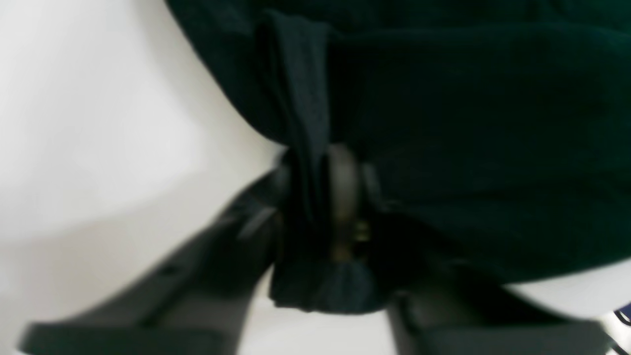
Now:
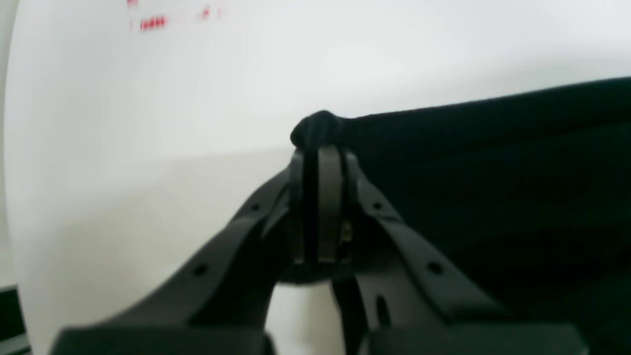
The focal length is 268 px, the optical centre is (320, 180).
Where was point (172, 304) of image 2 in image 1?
on the gripper
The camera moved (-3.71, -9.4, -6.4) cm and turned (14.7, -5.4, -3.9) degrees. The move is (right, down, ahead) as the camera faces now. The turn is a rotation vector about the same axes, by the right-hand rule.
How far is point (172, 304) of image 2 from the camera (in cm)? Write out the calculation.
Same point in image 1: it moves with the camera, so can't triangulate
Depth by eye ≈ 5.2 cm
